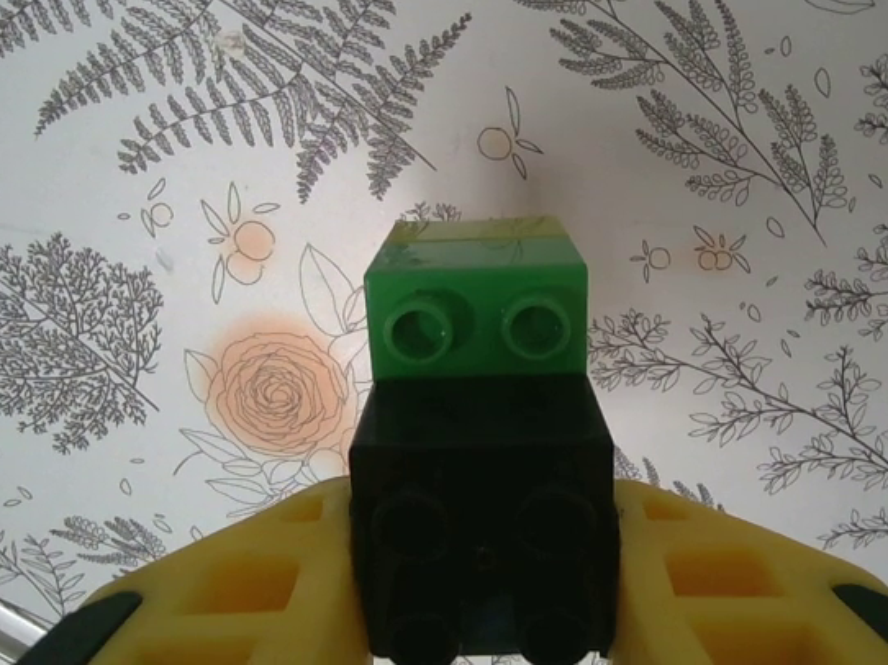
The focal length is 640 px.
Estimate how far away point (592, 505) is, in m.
0.077
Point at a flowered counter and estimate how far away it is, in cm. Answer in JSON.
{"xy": [734, 76], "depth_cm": 15.5}
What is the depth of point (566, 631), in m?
0.077
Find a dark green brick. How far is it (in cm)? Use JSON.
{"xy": [475, 297], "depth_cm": 8.9}
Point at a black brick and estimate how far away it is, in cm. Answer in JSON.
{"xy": [482, 510], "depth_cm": 7.8}
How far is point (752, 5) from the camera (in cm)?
15.1
